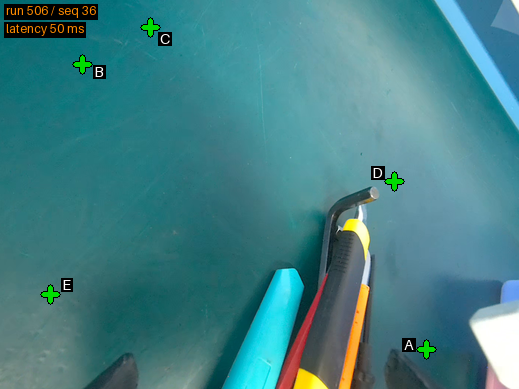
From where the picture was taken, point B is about 141 mm away.
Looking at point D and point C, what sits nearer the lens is point C.
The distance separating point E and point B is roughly 113 mm.
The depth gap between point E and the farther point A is 96 mm.
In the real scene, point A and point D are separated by 141 mm, point to point.
